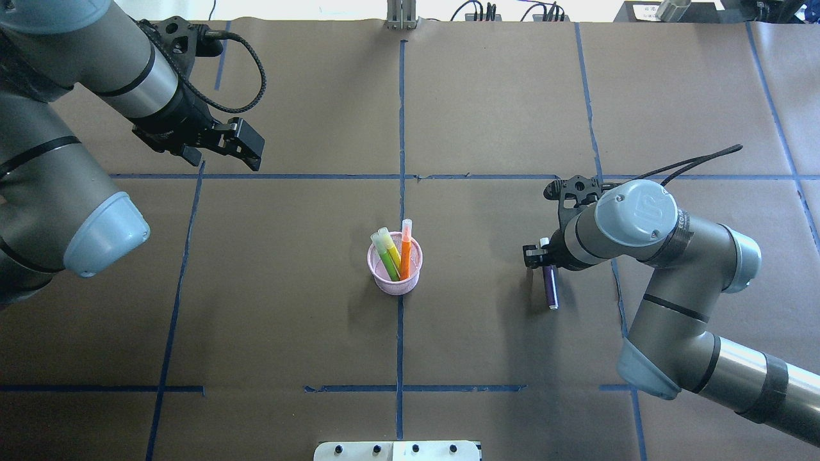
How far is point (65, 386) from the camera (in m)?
0.751
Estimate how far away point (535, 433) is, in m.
0.733
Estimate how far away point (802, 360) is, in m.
0.783
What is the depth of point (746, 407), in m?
0.499
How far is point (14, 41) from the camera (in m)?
0.348
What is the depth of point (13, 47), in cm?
34.8
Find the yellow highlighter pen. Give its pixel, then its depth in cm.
(389, 241), 75.0 cm
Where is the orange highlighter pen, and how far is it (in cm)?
(405, 237), 74.0 cm
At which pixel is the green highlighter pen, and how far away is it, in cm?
(378, 243), 74.2 cm
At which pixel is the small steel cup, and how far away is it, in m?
(668, 10), 1.075 m
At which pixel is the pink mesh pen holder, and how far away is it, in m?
(409, 287), 0.804 m
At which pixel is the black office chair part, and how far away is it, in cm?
(763, 10), 117.0 cm
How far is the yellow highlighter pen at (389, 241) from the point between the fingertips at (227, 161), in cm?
27.7
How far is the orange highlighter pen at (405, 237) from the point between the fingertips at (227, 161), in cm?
29.3
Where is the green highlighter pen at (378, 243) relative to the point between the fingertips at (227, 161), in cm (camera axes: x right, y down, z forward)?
20.8, 12.0, 10.4
